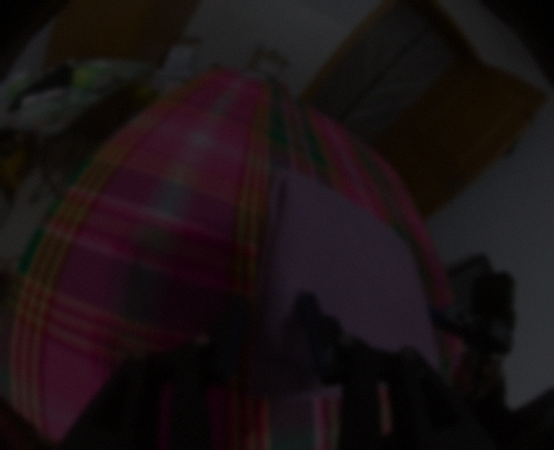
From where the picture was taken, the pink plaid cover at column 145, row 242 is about 0.124 m away.
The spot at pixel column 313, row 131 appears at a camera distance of 0.424 m.
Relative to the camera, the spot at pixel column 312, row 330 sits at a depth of 0.089 m.
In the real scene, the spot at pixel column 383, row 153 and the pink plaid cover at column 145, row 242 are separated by 1.847 m, point to point.
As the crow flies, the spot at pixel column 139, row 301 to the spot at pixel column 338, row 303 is 0.128 m.
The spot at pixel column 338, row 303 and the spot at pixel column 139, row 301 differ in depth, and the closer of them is the spot at pixel column 139, row 301.
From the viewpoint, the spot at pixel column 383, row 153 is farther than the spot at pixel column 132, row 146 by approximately 1.346 m.
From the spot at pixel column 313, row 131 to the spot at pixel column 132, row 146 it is 0.383 m.
